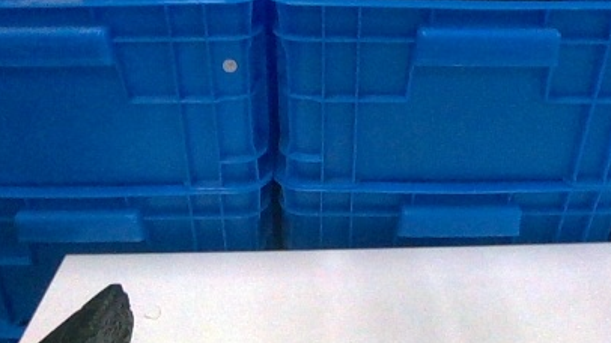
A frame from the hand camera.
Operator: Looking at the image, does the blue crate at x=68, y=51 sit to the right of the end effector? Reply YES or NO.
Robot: NO.
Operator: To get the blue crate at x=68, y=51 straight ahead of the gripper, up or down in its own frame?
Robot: Down.
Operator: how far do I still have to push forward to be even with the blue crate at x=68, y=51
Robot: About 0.331 metres.
